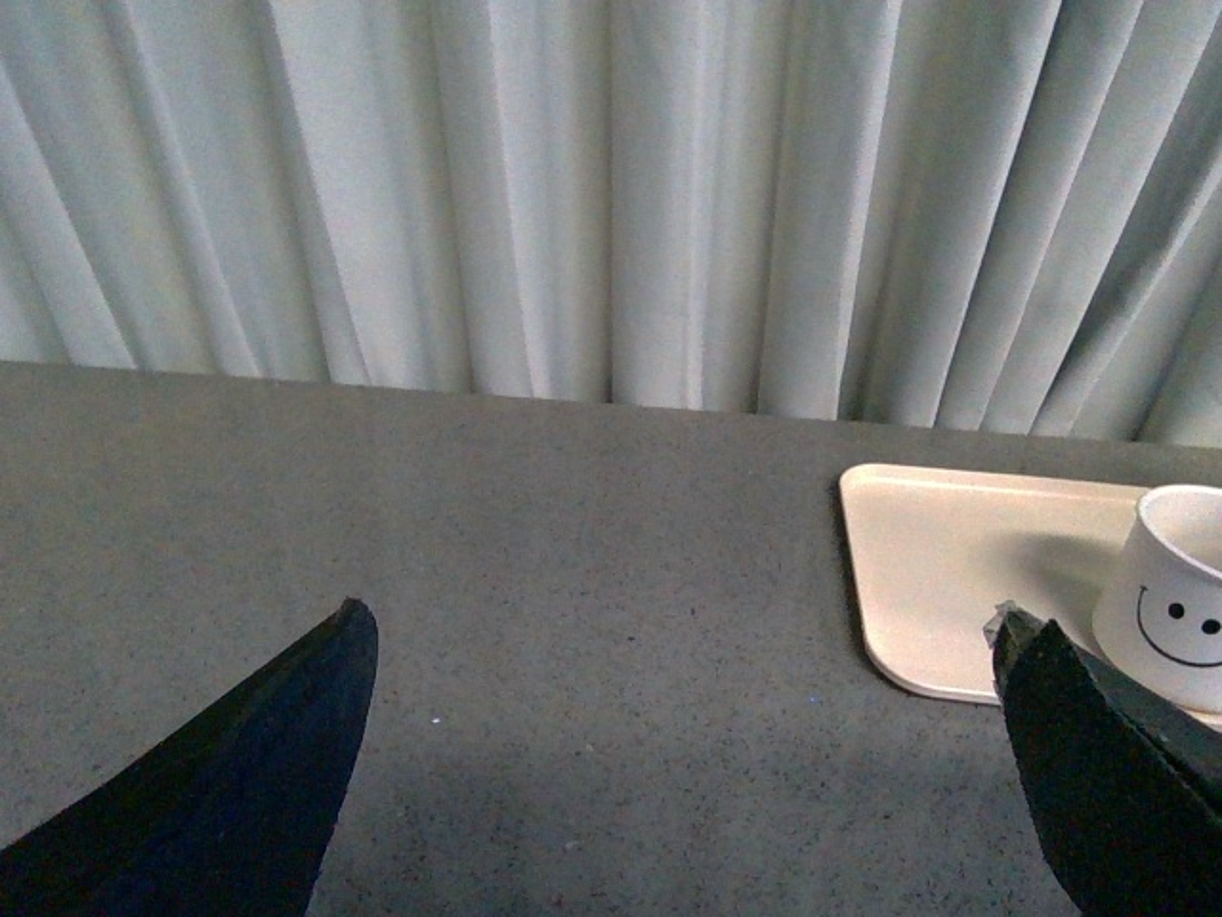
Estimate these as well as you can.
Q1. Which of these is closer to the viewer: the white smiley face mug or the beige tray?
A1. Pretty sure it's the white smiley face mug.

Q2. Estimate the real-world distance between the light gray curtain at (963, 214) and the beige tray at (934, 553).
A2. The distance is about 9.5 inches.

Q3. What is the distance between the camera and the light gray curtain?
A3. The camera is 21.2 inches from the light gray curtain.

